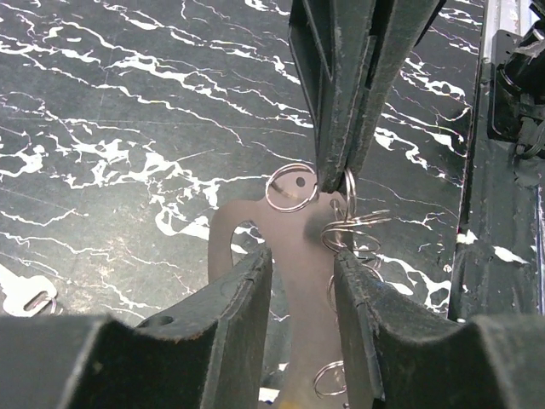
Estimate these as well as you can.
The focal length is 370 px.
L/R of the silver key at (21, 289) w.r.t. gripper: left
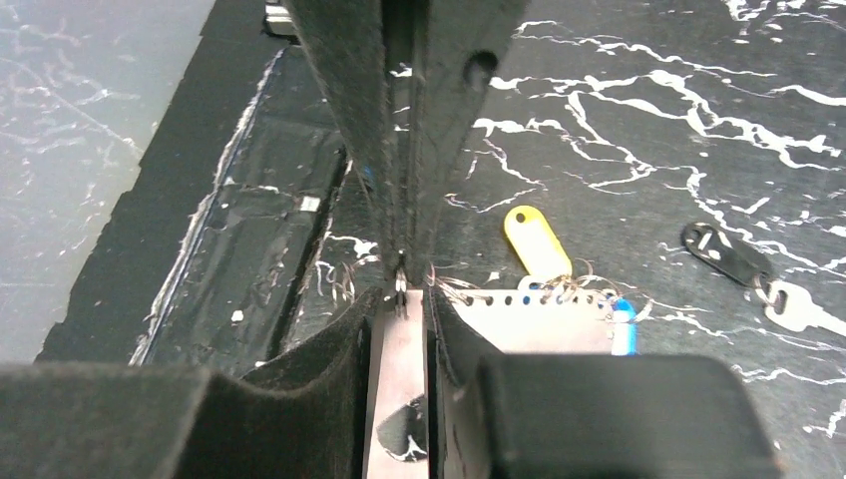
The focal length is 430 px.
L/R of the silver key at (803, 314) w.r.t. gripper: right
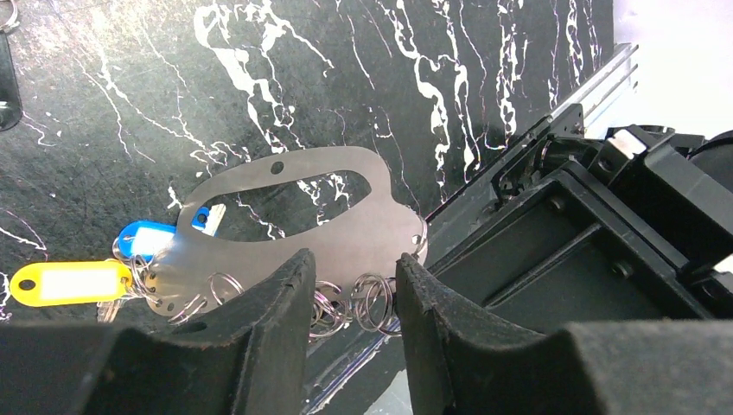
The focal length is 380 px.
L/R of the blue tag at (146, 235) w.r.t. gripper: left
